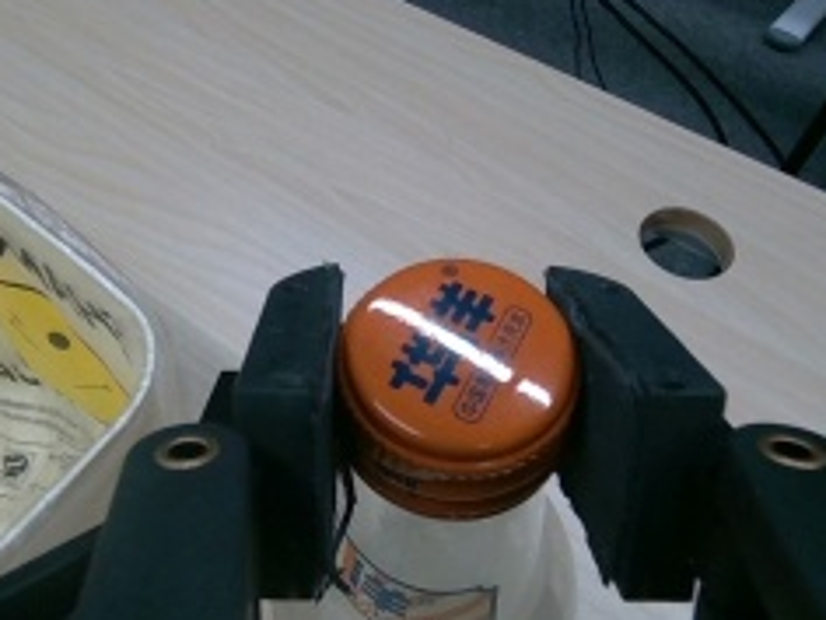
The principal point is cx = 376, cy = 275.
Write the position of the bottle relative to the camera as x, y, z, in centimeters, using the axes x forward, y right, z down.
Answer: (9.9, 0.9, 4.4)
